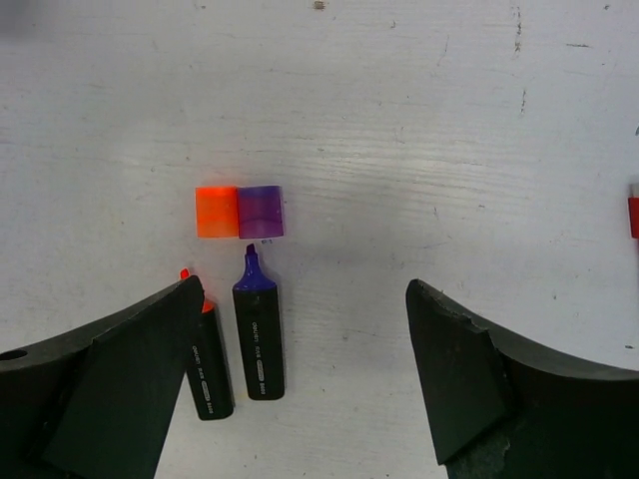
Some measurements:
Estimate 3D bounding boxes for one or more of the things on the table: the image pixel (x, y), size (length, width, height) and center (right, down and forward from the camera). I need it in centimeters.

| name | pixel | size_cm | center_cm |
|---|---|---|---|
| purple highlighter | [256, 298] | [9.6, 2.6, 1.7] | [-3.6, 5.2, 24.2] |

